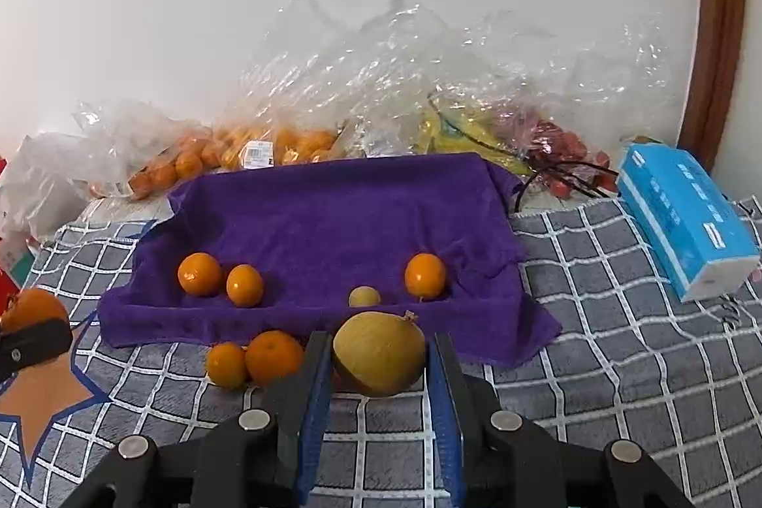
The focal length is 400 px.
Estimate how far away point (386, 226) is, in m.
0.394
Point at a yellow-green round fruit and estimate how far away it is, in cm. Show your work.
Pixel: (379, 356)
Edges: (379, 312), (379, 397)
Apparent size = 397 - 312 = 85 px
Actual size ≈ 2.5 cm
Distance from the camera = focal length * actual size / apparent size = 400 * 2.5 / 85 = 11.8 cm
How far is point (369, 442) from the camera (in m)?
0.236
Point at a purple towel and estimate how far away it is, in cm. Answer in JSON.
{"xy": [339, 216], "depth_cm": 41.4}
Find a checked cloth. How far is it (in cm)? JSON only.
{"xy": [666, 386], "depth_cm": 21.4}
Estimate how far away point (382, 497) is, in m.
0.207
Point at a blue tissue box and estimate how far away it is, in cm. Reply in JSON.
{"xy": [685, 216], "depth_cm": 26.8}
